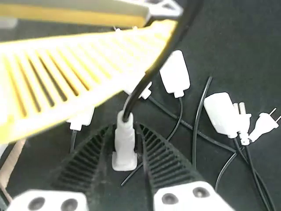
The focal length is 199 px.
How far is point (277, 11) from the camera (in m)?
0.299
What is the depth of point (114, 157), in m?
0.128
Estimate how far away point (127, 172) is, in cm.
23.6
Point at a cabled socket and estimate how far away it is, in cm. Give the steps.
Pixel: (124, 152)
Edge pixels: (114, 140), (135, 140)
Span in pixels = 135 - 114 = 21 px
Physical span ≈ 1.3 cm
Distance = focal length * physical span / span in pixels = 199 * 1.3 / 21 = 12.3 cm
